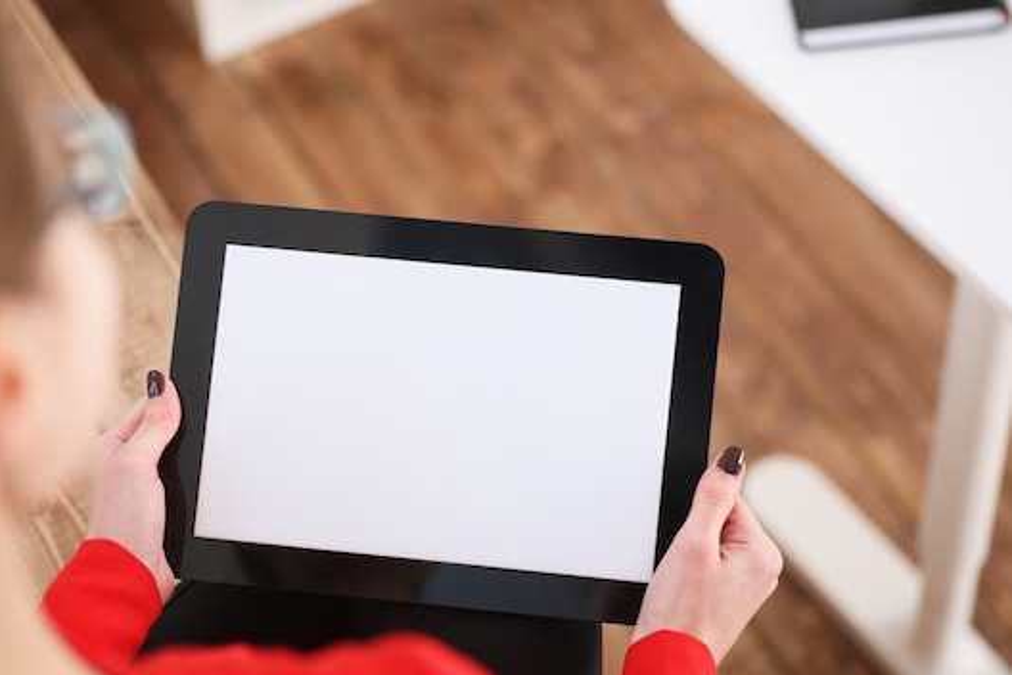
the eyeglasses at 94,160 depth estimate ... 0.856m.
